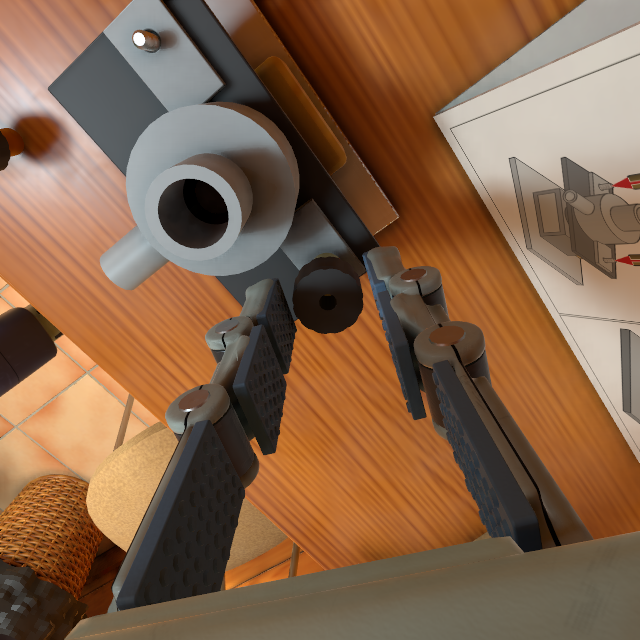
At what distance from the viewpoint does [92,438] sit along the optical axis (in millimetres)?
1492

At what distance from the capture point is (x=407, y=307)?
13.1cm

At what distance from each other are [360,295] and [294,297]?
0.03 meters

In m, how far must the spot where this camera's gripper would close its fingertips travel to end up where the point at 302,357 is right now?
0.16

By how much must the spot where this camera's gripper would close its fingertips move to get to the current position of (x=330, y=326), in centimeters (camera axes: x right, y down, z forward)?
(0.1, 0.4, 1.5)

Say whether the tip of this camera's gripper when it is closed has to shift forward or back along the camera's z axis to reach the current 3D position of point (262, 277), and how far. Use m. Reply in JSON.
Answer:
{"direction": "forward", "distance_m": 0.054}

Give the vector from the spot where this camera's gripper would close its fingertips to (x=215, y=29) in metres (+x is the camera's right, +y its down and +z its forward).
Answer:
(-0.043, -0.108, 0.010)

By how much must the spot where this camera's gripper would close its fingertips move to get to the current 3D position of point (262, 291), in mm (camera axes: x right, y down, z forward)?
(-24, -9, 4)

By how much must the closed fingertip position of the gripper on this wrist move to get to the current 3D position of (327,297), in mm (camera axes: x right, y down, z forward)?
(0, -8, 23)

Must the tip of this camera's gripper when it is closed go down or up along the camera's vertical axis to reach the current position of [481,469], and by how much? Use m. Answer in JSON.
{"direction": "down", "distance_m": 0.026}

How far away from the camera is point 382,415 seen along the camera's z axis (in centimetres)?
34.5

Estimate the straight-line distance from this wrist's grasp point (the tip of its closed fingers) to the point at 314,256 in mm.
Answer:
52

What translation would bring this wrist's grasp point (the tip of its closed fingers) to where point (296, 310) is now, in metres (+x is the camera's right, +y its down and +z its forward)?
(-0.012, -0.002, 0.012)

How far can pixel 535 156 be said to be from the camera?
0.731 feet

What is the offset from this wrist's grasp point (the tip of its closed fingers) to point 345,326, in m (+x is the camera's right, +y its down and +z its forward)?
(0.007, 0.004, 0.015)

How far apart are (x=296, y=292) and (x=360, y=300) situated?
2.4cm

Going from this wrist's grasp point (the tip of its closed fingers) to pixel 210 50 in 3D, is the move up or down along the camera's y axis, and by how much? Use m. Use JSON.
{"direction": "up", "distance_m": 0.102}

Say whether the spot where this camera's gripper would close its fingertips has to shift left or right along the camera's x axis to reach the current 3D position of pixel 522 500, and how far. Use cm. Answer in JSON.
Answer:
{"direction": "right", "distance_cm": 2.6}

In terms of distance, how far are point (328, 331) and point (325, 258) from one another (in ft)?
0.09

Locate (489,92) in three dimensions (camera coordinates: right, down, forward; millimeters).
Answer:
(76, -103, 216)
